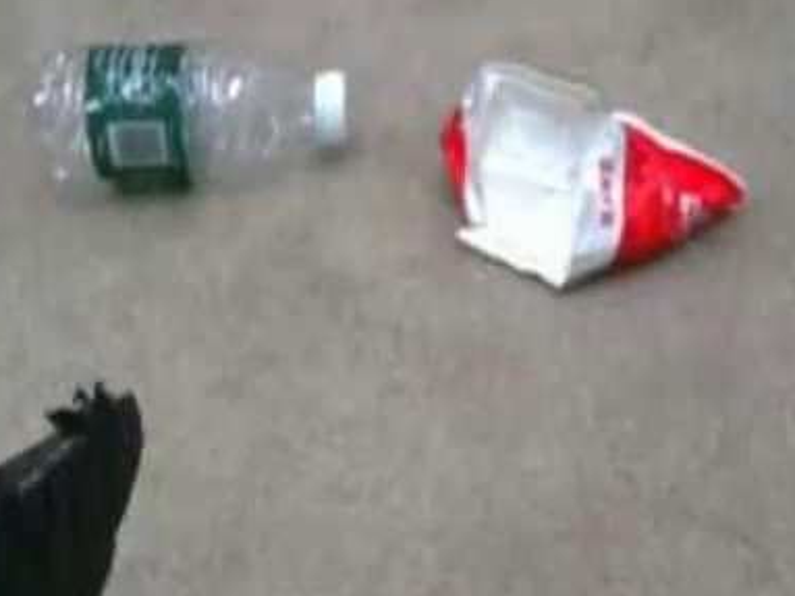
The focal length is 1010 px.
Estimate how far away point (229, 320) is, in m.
0.530
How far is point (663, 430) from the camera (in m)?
0.460
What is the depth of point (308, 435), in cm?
47.5
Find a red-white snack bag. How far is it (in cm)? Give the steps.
Pixel: (576, 173)
Opposite edges: (447, 119), (669, 249)
Size in pixels = √((669 - 447)² + (249 - 119)²) = 257 px
Physical size ≈ 13.4 cm
Distance from the camera = focal length · physical size / size in pixels = 1010 · 13.4 / 257 = 52.7 cm
